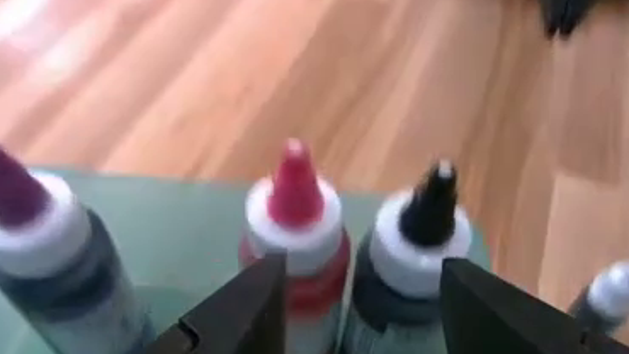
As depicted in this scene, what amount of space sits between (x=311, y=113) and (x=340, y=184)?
55 mm

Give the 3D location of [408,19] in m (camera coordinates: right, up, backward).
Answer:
(0.065, 0.109, -0.382)

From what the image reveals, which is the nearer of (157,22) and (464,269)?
(464,269)

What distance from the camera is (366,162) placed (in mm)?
296

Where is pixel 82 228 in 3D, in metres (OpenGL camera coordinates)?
(-0.067, -0.015, -0.160)

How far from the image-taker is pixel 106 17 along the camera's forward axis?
375mm

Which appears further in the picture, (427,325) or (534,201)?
(534,201)

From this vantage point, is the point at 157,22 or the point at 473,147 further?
the point at 157,22

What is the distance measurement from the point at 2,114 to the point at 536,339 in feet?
1.057

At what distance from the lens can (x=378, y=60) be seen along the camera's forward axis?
1.156 ft

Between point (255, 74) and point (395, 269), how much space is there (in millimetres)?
216

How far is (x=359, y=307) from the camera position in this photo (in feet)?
0.569

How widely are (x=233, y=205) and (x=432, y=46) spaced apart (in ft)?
0.582

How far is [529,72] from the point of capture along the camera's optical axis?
349mm

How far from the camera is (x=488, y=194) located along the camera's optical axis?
0.284 metres

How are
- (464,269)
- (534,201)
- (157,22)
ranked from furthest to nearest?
1. (157,22)
2. (534,201)
3. (464,269)

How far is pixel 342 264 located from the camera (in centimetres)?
16.8

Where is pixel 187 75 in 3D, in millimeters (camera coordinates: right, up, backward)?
(-77, 61, -338)

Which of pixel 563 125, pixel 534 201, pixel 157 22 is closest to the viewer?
pixel 534 201

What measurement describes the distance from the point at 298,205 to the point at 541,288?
0.155 metres

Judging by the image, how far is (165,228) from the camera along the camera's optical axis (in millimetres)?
265

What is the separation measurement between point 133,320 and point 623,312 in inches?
7.44

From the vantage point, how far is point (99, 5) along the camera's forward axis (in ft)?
1.257
